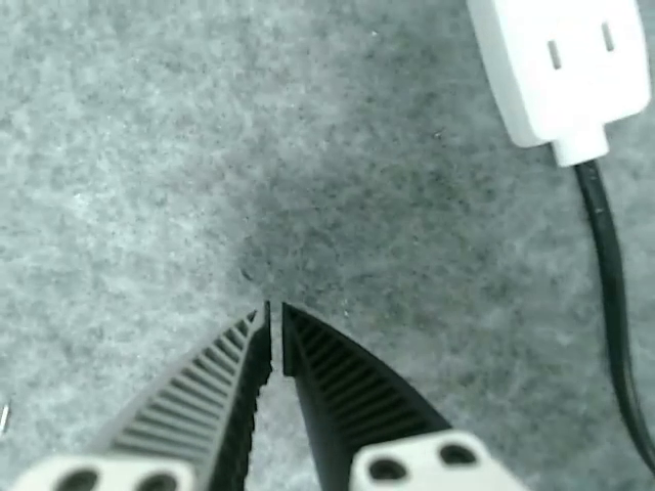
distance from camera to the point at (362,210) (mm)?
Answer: 129 millimetres
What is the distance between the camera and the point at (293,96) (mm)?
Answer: 128 millimetres
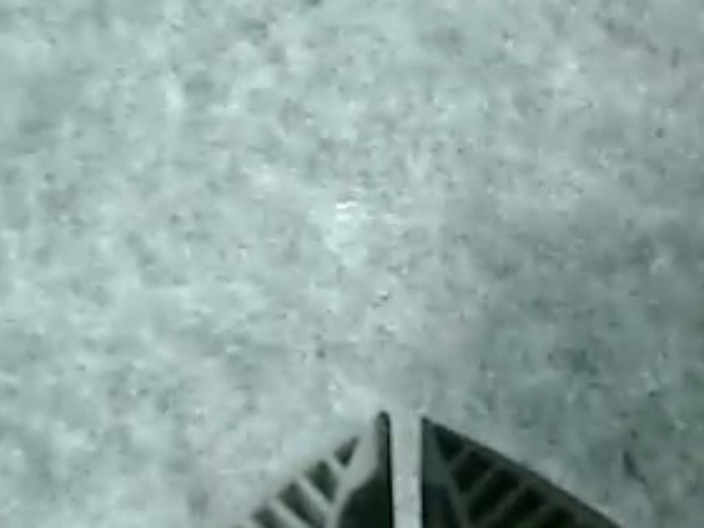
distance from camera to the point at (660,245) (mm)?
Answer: 155 millimetres
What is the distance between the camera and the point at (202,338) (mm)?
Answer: 168 millimetres
